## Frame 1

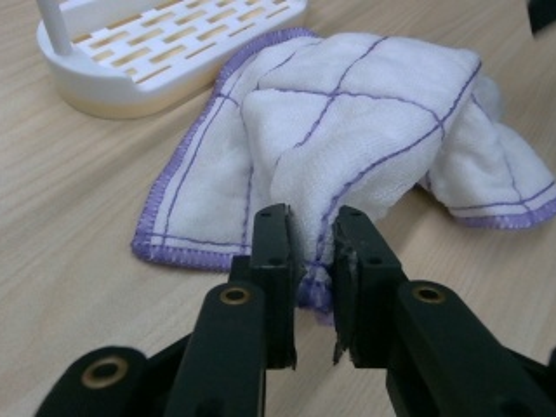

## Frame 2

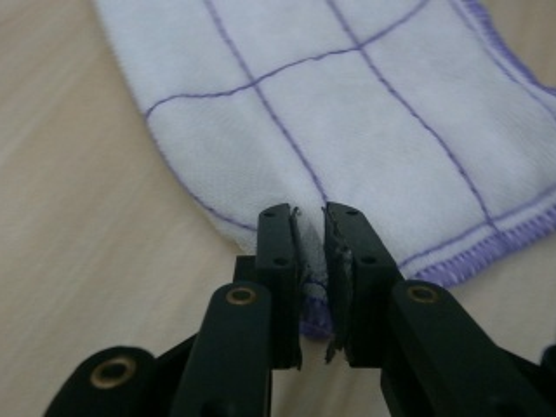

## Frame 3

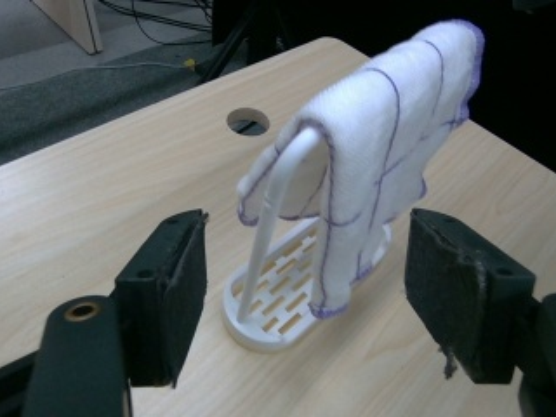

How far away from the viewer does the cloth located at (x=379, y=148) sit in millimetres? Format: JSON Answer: {"answer_mm": 157}
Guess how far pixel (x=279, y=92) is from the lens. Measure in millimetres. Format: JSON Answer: {"answer_mm": 475}
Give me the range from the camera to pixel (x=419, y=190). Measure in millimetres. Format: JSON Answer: {"answer_mm": 257}
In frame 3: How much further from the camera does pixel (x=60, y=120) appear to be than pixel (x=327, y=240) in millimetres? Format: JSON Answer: {"answer_mm": 1064}
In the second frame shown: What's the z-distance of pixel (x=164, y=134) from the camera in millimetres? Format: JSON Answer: {"answer_mm": 116}
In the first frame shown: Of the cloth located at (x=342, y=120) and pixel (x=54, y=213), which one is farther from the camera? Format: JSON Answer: {"answer": "pixel (x=54, y=213)"}
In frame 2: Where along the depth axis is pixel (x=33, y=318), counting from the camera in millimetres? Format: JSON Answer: {"answer_mm": 116}
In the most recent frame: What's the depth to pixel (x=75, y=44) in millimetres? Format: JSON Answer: {"answer_mm": 1507}
